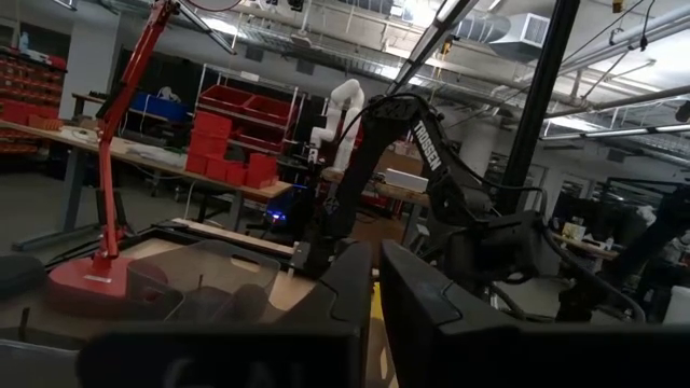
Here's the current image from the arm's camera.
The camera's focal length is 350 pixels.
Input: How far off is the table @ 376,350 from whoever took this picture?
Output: Roughly 523 mm
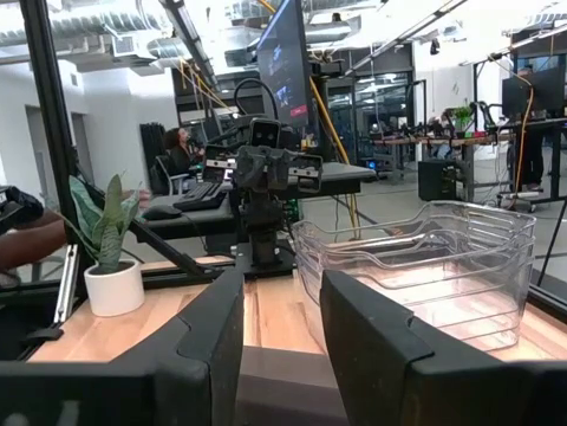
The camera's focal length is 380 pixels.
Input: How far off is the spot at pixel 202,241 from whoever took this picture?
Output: Roughly 1127 mm
